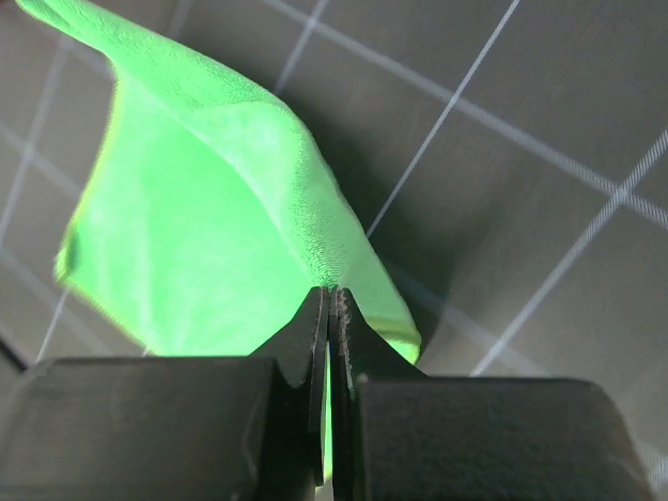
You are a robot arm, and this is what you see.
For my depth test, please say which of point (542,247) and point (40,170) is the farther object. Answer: Point (40,170)
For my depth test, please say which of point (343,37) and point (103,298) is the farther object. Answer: Point (103,298)
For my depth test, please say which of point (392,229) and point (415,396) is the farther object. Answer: Point (392,229)
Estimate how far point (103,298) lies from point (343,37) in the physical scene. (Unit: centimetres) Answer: About 29.3 cm
